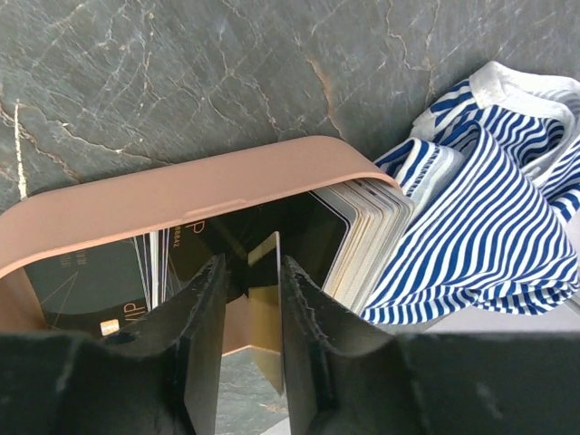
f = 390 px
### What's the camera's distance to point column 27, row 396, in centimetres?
Close to 2.9 centimetres.

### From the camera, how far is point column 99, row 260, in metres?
About 0.164 metres.

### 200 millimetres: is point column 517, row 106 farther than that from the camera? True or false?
true

